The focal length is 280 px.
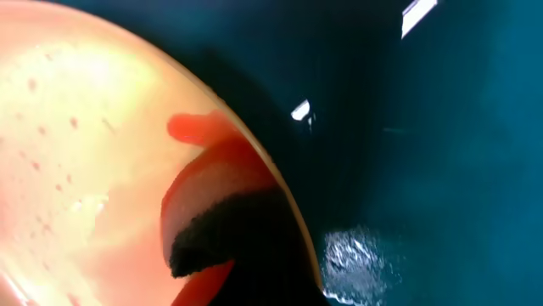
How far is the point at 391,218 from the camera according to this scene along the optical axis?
9.1 centimetres

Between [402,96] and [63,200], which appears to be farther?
[63,200]

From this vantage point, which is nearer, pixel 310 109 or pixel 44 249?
pixel 310 109

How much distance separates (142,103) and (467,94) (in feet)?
0.334

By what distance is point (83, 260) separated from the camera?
0.127 metres

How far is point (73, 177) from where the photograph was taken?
114 millimetres

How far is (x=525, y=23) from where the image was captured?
68mm

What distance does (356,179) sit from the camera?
0.090 m

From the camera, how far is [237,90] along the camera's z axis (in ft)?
0.293

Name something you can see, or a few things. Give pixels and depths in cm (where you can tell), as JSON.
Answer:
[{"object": "red sponge", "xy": [225, 229]}, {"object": "plate", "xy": [86, 171], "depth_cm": 11.2}]

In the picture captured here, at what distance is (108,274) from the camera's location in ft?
0.411

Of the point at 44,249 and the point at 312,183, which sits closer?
the point at 312,183

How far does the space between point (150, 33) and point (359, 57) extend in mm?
68

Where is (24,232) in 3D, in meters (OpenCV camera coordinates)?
(-0.118, 0.039, 0.131)

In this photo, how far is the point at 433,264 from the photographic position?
0.092 meters

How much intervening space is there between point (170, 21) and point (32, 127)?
76 mm

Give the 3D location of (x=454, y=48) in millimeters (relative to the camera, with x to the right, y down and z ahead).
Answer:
(50, -28, 73)
